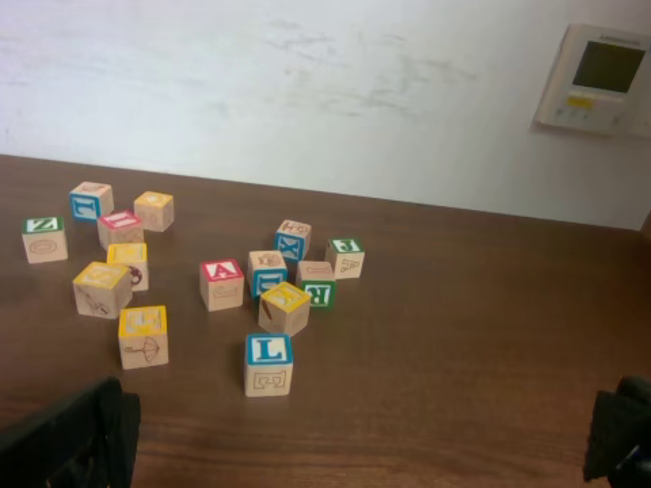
Query: How wide does the cube at pixel x=221, y=285 measure?
Result: Roughly 0.036 metres.
Query: What's the depth of the cube at pixel x=221, y=285 in this frame?
Result: Roughly 0.366 metres.
